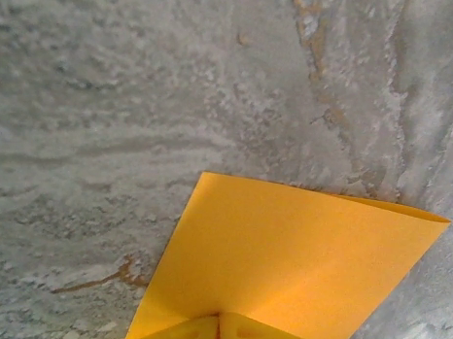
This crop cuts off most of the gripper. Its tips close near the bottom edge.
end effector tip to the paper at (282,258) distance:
1.0 inches
